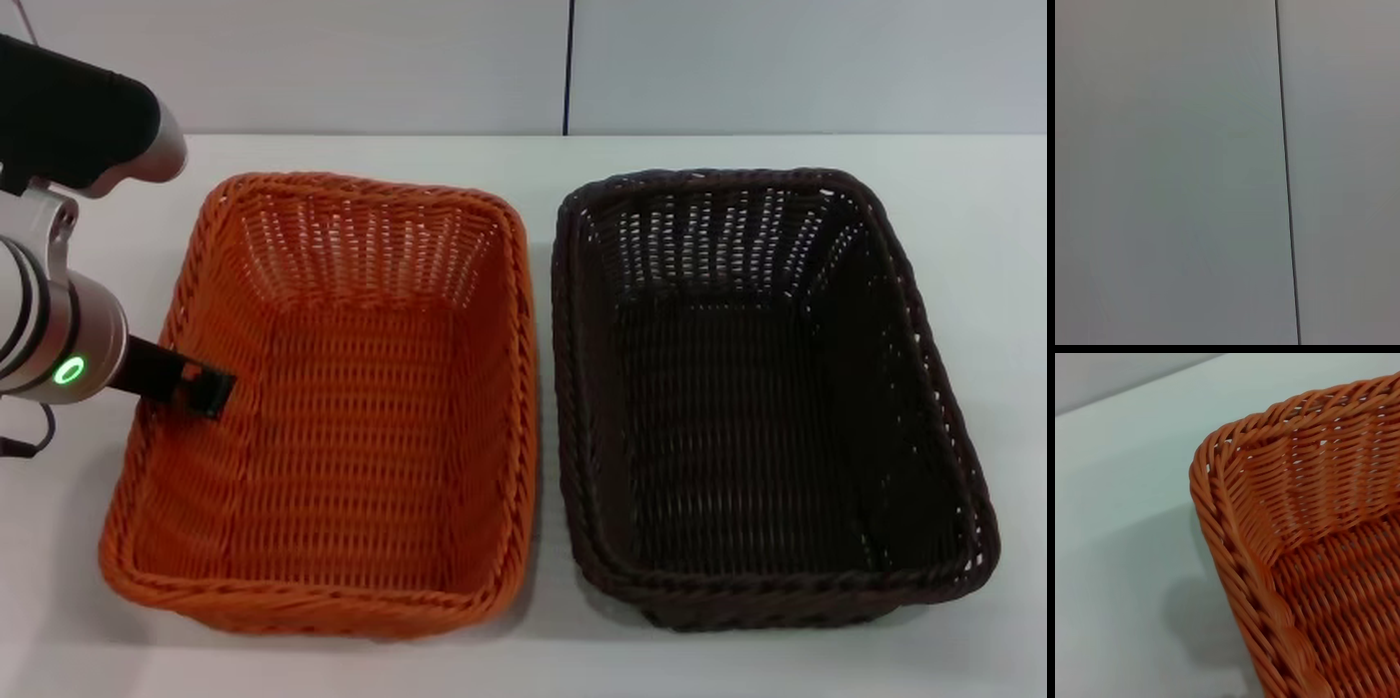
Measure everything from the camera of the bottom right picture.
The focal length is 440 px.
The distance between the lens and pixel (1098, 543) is 0.357 m.
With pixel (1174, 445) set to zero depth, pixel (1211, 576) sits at -0.057 m.
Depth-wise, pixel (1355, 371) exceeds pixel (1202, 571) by 0.071 m.
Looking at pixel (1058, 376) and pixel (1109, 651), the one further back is pixel (1058, 376).
